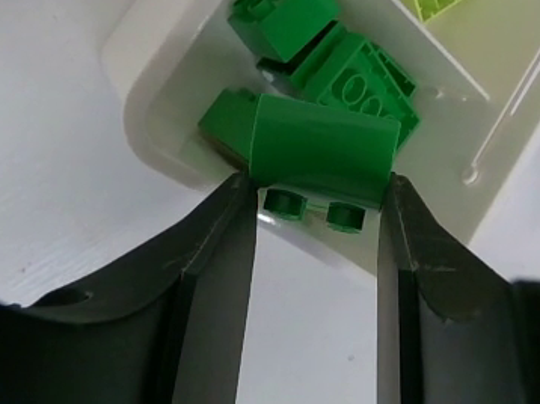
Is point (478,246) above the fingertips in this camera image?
No.
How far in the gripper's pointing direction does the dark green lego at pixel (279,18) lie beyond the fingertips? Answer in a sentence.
I'd say 8.9 centimetres.
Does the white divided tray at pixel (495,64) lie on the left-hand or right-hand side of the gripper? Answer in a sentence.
I'd say right.
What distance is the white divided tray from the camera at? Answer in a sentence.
That's 25.8 centimetres.
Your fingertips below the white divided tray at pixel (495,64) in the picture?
Yes.
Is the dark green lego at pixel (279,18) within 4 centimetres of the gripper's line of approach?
Yes.
